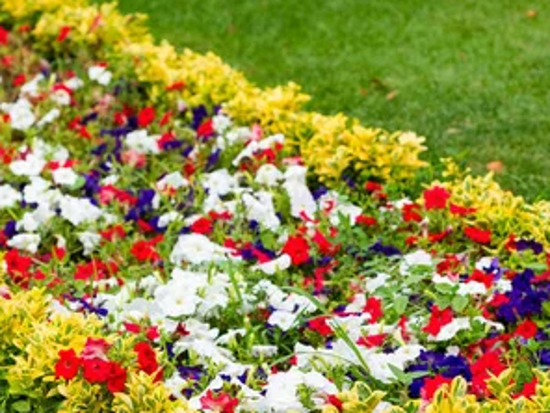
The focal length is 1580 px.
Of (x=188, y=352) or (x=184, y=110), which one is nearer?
(x=188, y=352)

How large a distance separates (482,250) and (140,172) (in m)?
1.73

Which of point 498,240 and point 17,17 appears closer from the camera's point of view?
point 498,240

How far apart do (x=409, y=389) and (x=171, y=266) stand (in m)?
1.47

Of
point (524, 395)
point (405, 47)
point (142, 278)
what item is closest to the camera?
point (524, 395)

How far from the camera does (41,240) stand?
21.3ft

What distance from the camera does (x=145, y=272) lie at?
19.9ft

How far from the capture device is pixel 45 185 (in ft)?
22.1

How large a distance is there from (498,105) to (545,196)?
1327 millimetres

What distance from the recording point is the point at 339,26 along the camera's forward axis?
965cm

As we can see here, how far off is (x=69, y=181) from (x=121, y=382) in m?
2.19

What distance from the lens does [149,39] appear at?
28.0ft

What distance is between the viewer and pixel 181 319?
5.55 m

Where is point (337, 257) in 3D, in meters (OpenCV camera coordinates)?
(0.24, 0.20, 6.15)

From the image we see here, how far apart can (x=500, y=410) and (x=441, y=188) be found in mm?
1939

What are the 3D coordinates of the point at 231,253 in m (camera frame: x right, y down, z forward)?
(-0.17, 0.18, 6.11)

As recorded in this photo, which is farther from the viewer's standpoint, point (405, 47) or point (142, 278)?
point (405, 47)

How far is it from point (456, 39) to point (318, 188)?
8.70 ft

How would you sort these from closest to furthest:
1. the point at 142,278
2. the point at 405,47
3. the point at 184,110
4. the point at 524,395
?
1. the point at 524,395
2. the point at 142,278
3. the point at 184,110
4. the point at 405,47

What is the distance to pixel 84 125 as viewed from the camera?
7.75 metres

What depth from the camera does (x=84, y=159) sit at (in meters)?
7.39

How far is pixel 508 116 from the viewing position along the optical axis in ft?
26.3

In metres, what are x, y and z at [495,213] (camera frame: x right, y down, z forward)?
(0.85, 0.03, 6.17)
